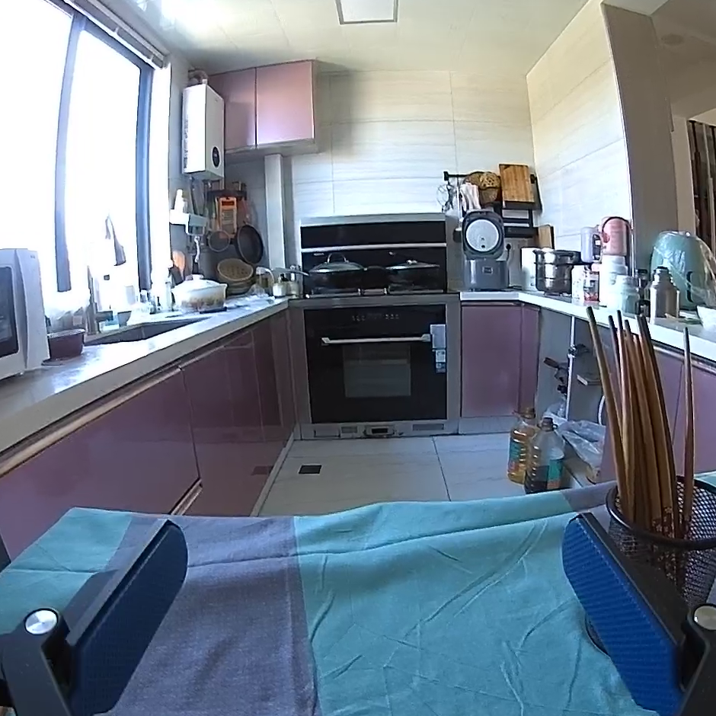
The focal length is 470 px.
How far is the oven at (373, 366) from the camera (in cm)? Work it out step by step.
Real span ~ 82.9 cm
Edges: (298, 368), (459, 364)
Apparent span = sqrt((459 - 298)**2 + (368 - 364)**2) = 161 px
Distance from the camera = focal length * real span / apparent span = 470 * 82.9 / 161 = 242.0 cm
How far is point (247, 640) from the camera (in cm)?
25.4
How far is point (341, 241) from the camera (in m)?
2.607
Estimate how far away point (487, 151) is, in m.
2.557
